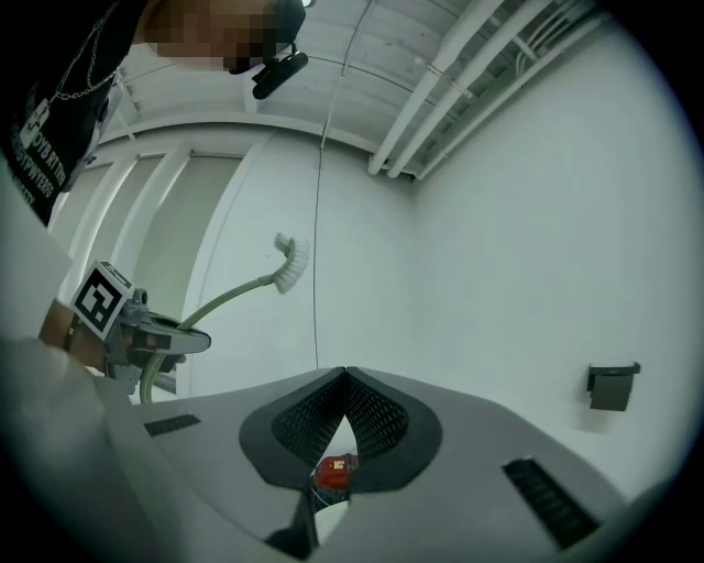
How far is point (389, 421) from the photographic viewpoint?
6.5 cm

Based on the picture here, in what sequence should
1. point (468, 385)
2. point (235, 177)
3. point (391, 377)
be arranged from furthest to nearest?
1. point (235, 177)
2. point (468, 385)
3. point (391, 377)

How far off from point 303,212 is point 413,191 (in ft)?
3.547

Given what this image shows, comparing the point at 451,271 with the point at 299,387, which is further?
the point at 451,271

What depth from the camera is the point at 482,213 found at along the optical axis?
77.9 centimetres

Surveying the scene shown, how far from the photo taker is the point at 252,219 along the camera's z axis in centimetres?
94.2

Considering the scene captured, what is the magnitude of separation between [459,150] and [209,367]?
219.4 centimetres

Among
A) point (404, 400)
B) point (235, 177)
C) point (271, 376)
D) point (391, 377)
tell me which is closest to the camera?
point (404, 400)

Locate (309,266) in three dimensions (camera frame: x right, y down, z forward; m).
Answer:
(-0.256, -0.100, 1.008)

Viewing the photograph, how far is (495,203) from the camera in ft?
2.267

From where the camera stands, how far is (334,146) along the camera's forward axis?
127.2 cm

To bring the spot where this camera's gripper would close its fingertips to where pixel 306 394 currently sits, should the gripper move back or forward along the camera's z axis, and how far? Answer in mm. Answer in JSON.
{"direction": "back", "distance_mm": 33}

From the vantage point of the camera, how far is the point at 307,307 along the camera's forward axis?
0.957 m

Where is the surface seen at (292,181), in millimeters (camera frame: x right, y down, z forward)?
(-432, -739, 1076)

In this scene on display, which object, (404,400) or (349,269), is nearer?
(404,400)

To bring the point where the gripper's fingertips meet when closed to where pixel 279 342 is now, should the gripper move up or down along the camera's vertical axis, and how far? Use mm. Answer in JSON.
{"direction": "down", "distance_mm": 282}

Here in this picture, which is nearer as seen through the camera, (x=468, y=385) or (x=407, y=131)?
(x=468, y=385)

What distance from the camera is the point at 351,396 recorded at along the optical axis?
0.094 metres

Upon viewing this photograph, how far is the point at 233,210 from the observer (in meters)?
0.909

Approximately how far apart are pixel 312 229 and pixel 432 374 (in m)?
1.223

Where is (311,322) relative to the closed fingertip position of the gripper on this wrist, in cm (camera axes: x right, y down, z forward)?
(-22.3, 18.0, 84.1)

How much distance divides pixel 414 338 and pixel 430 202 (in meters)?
1.083

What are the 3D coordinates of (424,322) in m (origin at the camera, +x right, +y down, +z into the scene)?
(0.516, 0.282, 1.112)

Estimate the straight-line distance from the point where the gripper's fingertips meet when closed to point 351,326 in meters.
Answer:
0.938

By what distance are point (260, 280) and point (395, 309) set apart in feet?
3.318

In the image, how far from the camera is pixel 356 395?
89mm

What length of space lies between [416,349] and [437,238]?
82.3 centimetres
